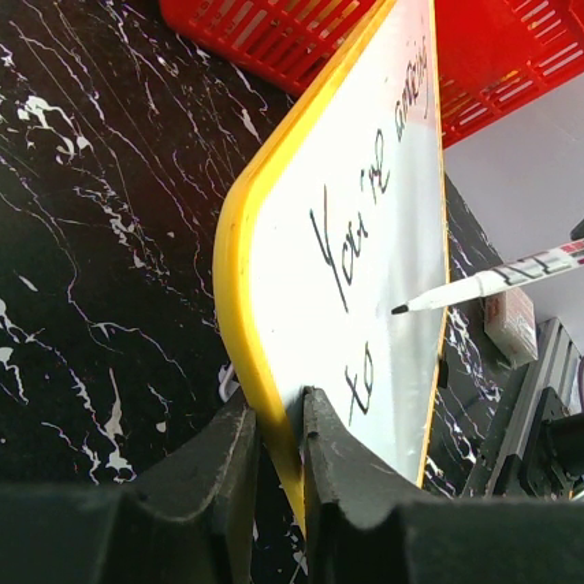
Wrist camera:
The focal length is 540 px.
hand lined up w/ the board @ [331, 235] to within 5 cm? yes
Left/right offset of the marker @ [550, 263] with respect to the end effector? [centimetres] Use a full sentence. The off-center distance of the marker @ [550, 263] from the gripper centerline is 10.4 cm to the right.
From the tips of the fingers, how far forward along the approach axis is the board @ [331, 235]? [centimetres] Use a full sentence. The forward distance from the fingertips along the gripper's axis to the board @ [331, 235] is 4.8 cm.
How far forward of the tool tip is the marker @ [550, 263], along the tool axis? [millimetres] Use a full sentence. Along the gripper's pointing direction, the marker @ [550, 263] lies ahead of the fingertips by 71 mm.
